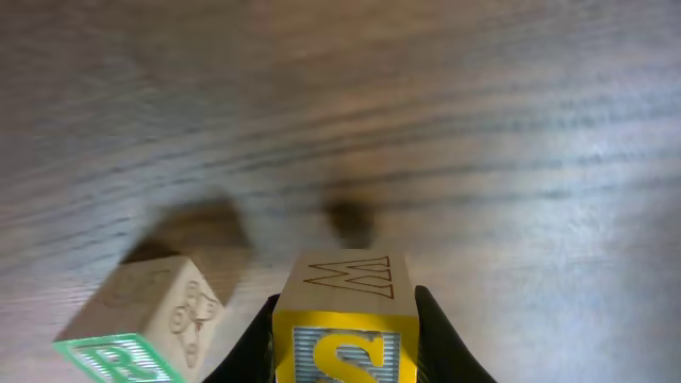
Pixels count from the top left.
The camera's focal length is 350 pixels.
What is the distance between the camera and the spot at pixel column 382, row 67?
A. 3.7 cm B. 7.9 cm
B
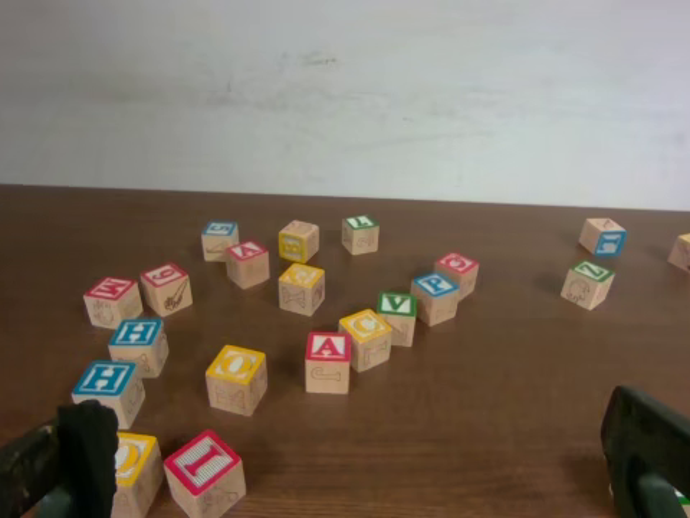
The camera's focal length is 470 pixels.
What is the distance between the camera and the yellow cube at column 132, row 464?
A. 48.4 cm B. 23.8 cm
B
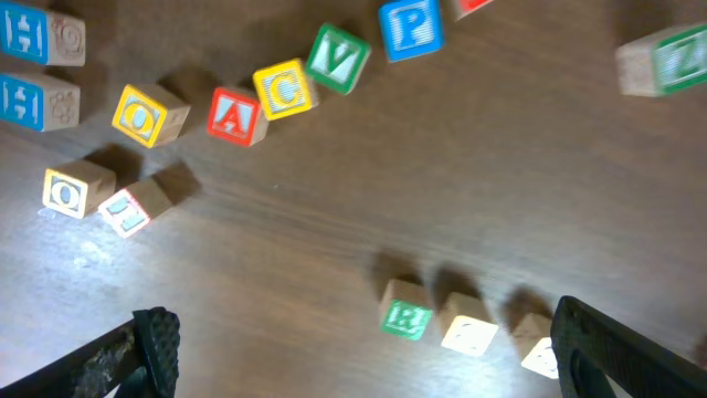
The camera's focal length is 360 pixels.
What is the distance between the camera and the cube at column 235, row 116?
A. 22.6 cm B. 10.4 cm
A
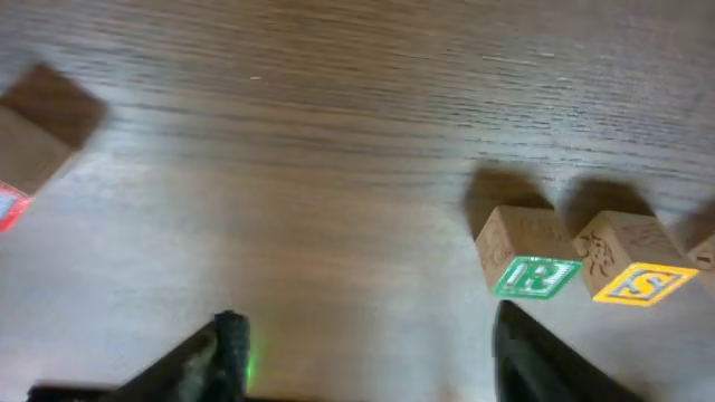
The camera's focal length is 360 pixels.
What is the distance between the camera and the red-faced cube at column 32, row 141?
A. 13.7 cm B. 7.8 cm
A
